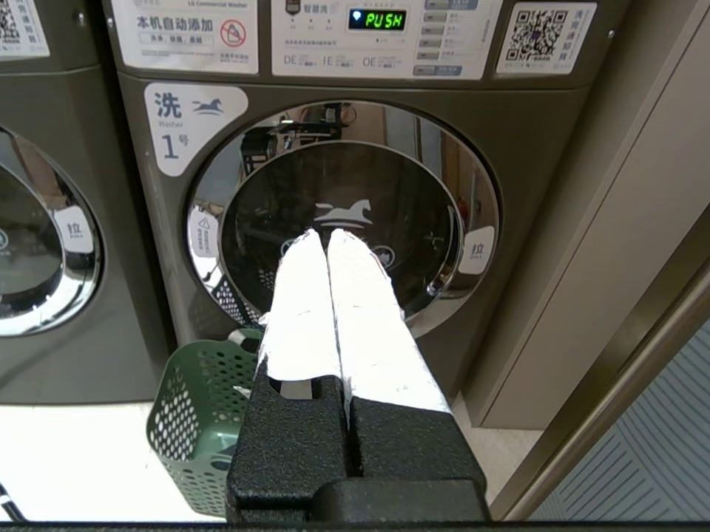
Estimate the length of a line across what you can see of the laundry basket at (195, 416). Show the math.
Actual span ≈ 29.7 cm
Edges: (180, 492), (212, 340)
Span in pixels = √((212 - 180)² + (492 - 340)²) = 155 px
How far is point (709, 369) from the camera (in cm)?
40.8
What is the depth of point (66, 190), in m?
0.806
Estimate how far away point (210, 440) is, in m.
1.162
